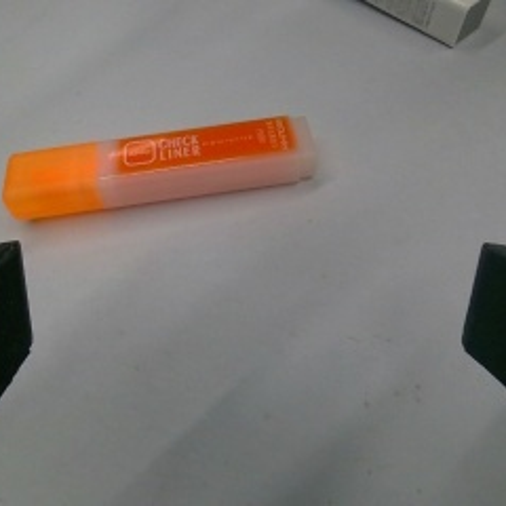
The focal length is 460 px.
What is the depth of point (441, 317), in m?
0.143
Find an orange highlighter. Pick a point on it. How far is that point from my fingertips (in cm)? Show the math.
Where the fingertips would meet: at (252, 283), depth ~ 11.4 cm
Orange highlighter: at (93, 176), depth ~ 16.9 cm
Forward = object depth - fingertip depth = 16.9 - 11.4 = 5.5 cm
Right of the fingertips ~ -5.4 cm
Down from the fingertips ~ -3.6 cm
Total distance = sqrt(forward**2 + right**2 + down**2) = sqrt(5.5**2 + (-5.4)**2 + (-3.6)**2) = 8.5 cm
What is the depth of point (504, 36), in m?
0.204
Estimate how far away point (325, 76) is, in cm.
20.5
